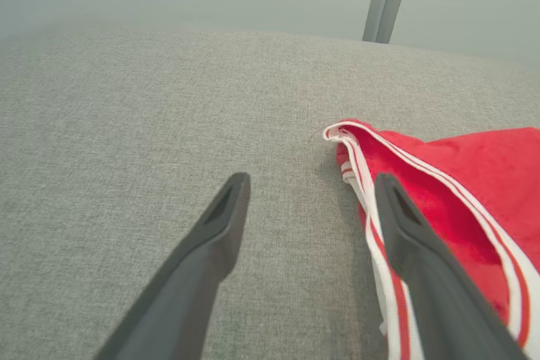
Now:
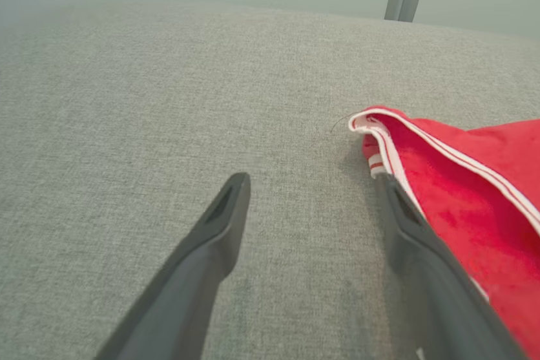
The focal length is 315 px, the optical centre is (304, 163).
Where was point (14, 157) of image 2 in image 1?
[15, 163]
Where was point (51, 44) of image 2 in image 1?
[46, 60]
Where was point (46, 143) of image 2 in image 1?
[45, 151]
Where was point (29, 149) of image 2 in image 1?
[29, 156]
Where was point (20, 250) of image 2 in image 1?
[25, 247]
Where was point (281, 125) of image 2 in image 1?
[263, 136]
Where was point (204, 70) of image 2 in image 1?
[193, 85]
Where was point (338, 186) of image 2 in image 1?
[313, 189]
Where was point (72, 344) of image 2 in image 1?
[74, 327]
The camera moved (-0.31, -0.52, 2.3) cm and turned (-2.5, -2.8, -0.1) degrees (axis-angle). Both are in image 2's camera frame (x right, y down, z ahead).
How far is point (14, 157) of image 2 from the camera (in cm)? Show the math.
Same point in image 1: (15, 163)
Lens distortion: too large to triangulate
Estimated depth ≈ 17.8 cm
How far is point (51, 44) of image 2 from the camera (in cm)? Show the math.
Same point in image 1: (46, 60)
Lens distortion: too large to triangulate
Estimated depth ≈ 27.8 cm
